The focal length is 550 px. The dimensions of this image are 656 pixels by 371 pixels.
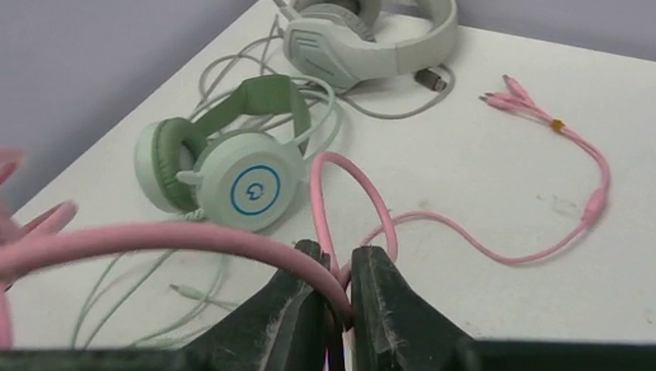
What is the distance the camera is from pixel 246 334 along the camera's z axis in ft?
0.275

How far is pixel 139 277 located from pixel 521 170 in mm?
397

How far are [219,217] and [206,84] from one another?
0.320 metres

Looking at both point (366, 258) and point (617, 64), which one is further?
point (617, 64)

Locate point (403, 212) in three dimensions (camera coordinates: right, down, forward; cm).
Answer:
(7.2, 2.6, 52.0)

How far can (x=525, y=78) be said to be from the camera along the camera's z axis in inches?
23.05

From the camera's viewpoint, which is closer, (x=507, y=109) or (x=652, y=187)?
(x=652, y=187)

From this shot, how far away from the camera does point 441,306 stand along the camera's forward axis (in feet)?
1.460

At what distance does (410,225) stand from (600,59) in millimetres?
277

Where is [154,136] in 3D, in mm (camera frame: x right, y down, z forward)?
(-172, -49, 558)

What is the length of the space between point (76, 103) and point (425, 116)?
48.9cm

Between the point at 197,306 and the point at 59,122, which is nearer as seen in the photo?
the point at 197,306

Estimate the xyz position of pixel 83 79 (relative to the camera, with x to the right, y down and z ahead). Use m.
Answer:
(-0.335, -0.146, 0.772)

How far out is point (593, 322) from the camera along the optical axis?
39.6 cm

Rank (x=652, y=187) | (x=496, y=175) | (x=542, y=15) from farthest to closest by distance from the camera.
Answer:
(x=542, y=15) > (x=496, y=175) > (x=652, y=187)

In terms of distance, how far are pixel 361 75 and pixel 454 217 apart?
20.9cm

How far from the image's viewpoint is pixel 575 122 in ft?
1.717

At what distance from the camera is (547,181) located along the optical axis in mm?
491

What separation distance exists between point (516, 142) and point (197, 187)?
0.307 meters

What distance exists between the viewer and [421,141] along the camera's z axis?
0.576m

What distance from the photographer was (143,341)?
1.706 ft

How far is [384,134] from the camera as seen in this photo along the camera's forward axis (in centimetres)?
59.9

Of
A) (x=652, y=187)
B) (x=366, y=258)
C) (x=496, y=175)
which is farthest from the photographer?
(x=496, y=175)
